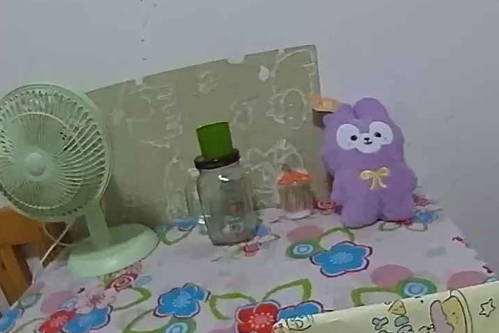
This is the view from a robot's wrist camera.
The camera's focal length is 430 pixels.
[INFO] the purple plush bunny width across: 12 cm
[INFO] dist the purple plush bunny located at x=362, y=142 to the green desk fan located at x=43, y=145: 48 cm
[INFO] deeper object, the green desk fan vs the purple plush bunny: The purple plush bunny
